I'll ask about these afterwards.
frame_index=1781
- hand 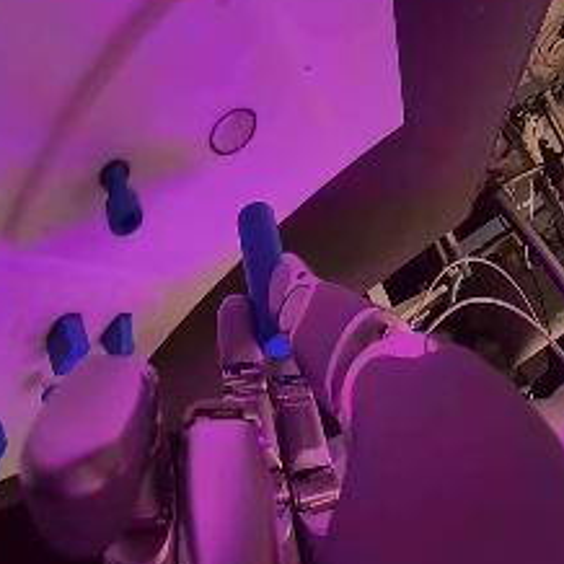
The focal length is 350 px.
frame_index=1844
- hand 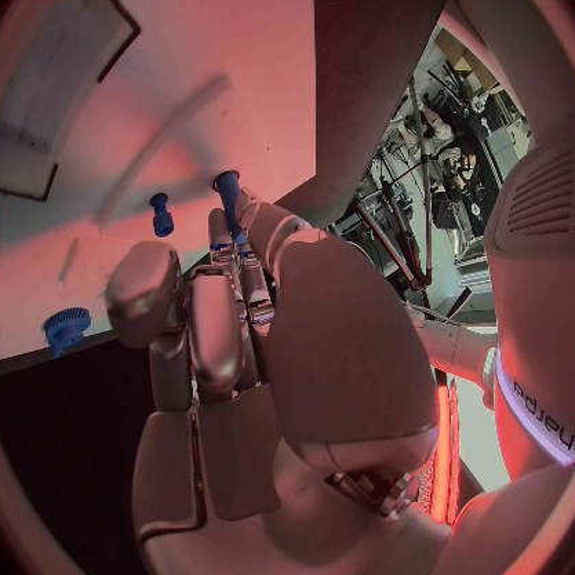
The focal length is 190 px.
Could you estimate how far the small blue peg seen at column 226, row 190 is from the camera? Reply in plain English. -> It's about 11.8 centimetres away.
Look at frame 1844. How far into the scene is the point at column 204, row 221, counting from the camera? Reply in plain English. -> Close to 16.3 centimetres.
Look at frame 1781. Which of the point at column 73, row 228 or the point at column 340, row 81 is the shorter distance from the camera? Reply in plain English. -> Should be the point at column 73, row 228.
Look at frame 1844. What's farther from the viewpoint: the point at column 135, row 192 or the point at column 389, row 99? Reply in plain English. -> The point at column 389, row 99, I'd say.
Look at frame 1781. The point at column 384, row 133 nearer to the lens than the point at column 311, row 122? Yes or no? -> No.
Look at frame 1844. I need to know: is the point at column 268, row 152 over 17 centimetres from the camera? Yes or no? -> No.
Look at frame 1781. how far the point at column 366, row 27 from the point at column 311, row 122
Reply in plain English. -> It comes to 5.0 centimetres.
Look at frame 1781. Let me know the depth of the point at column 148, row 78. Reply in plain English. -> 11.3 centimetres from the camera.
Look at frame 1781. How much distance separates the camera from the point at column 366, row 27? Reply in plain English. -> Its depth is about 15.0 centimetres.
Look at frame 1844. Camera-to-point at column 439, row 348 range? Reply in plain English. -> 33.7 centimetres or so.
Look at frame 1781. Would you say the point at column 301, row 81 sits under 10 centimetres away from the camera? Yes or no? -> No.
